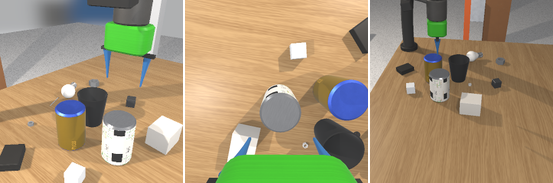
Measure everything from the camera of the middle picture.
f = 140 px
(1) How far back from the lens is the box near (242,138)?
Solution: 31.2 centimetres.
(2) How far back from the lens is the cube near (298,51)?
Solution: 29.8 centimetres.
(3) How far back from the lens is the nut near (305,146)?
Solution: 37.5 centimetres.
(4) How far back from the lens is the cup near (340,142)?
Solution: 34.0 centimetres.
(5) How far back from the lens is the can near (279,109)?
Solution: 24.2 centimetres.
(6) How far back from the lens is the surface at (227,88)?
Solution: 34.6 centimetres.
